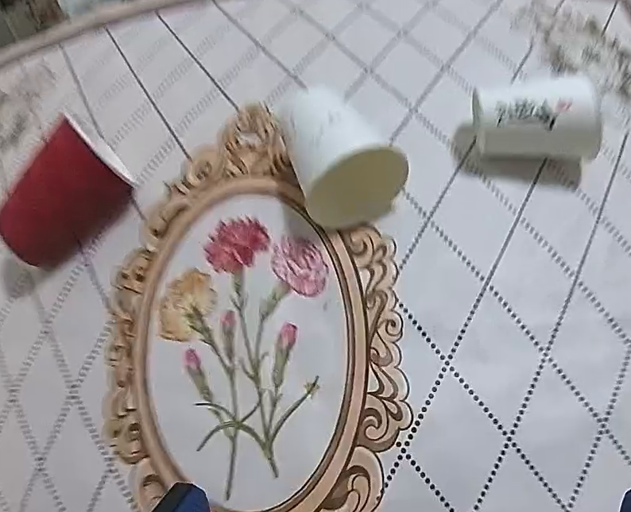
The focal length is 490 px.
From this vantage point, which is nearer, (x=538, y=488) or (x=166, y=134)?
(x=538, y=488)

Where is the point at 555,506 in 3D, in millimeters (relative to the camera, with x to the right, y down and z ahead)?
(147, 154, 250)

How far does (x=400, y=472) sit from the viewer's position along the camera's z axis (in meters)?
0.274

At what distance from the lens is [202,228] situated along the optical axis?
369mm

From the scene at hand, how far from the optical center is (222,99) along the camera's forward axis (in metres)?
0.427

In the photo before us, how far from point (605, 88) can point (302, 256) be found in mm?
329

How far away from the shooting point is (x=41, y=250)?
34.9 centimetres

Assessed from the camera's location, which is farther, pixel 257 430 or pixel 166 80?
pixel 166 80

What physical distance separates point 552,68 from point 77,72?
49.9cm

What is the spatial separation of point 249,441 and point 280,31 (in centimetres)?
38.3

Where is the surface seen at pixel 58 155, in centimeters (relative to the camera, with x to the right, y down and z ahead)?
(-19.5, -8.2, 32.8)

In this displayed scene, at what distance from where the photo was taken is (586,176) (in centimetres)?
35.1

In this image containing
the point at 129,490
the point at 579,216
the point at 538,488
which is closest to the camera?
the point at 538,488

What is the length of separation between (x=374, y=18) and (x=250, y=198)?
0.237m

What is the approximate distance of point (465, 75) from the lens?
0.410m

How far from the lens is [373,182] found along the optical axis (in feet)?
1.059

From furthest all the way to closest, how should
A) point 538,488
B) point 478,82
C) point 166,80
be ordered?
point 166,80 > point 478,82 > point 538,488

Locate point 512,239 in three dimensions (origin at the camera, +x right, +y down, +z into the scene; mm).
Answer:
(140, -15, 333)

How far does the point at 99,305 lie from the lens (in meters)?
0.354

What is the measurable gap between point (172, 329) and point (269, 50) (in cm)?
27.9

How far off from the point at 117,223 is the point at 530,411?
34.4cm

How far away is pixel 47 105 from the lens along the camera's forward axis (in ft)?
1.555
